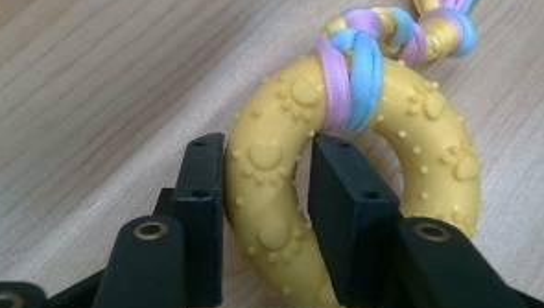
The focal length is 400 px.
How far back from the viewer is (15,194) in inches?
4.58

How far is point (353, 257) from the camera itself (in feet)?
0.244

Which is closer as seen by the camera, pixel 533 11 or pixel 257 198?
pixel 257 198

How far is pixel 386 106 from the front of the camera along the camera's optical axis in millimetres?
91

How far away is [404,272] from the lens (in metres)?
0.068

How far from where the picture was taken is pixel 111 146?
0.124 meters

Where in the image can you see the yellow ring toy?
(272, 200)

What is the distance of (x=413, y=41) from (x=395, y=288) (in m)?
0.066

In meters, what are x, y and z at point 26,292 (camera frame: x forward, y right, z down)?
(0.055, -0.036, 0.020)

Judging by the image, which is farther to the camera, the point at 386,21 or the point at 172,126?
the point at 172,126

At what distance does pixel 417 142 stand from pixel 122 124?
8.8 cm

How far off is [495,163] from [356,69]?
0.273 feet

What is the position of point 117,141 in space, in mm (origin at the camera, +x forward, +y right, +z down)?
(125, -50, -4)

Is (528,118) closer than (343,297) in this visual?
No

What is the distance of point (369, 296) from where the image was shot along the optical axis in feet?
0.253

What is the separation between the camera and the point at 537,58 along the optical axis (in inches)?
6.18

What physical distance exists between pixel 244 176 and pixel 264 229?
0.46 inches

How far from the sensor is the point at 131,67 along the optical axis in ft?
0.432
